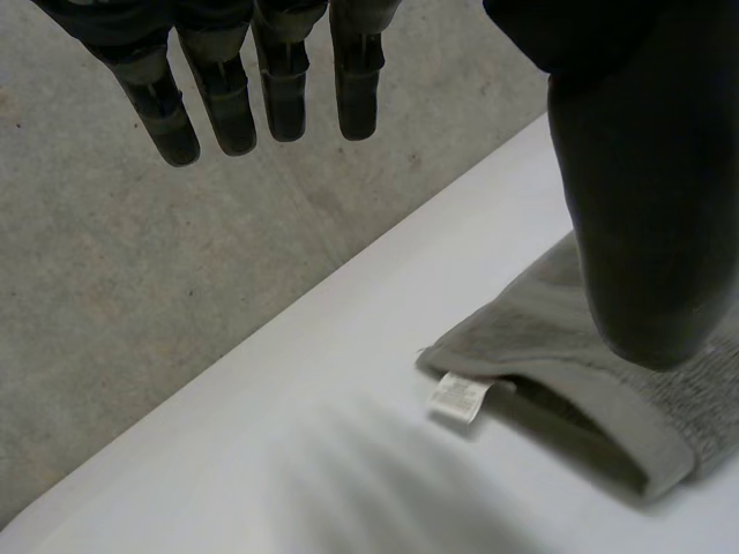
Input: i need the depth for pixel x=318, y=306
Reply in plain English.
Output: Looks like 63.0 cm.
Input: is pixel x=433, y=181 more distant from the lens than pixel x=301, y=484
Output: Yep.
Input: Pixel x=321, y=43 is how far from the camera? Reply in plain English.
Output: Its depth is about 68.7 cm.
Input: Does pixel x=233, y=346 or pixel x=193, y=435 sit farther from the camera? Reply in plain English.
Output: The more distant is pixel x=233, y=346.
